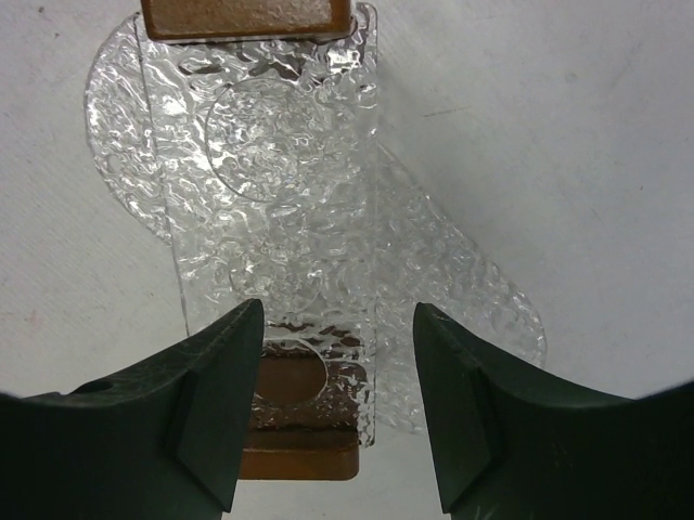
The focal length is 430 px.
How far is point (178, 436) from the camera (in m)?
0.075
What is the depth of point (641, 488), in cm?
4.1
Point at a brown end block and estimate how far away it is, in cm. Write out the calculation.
Position in the image: (171, 21)
Endpoints: (145, 21), (350, 21)
Apparent size = 350 - 145 = 205 px
True size ~ 5.8 cm
Depth = focal length * true size / apparent size = 430 * 5.8 / 205 = 12.2 cm
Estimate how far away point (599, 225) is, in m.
0.218
